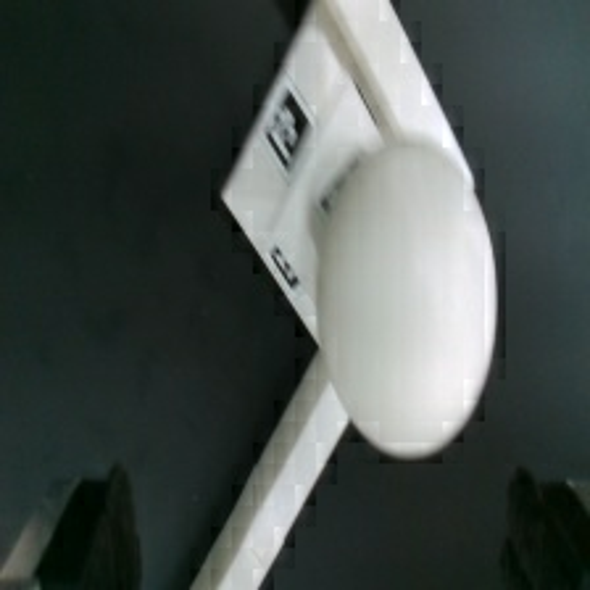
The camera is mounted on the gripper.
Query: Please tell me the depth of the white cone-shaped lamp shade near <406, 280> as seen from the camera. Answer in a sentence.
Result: The camera sees the white cone-shaped lamp shade near <406, 280> at a depth of 13.4 cm.
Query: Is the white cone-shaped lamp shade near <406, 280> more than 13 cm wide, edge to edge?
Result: No.
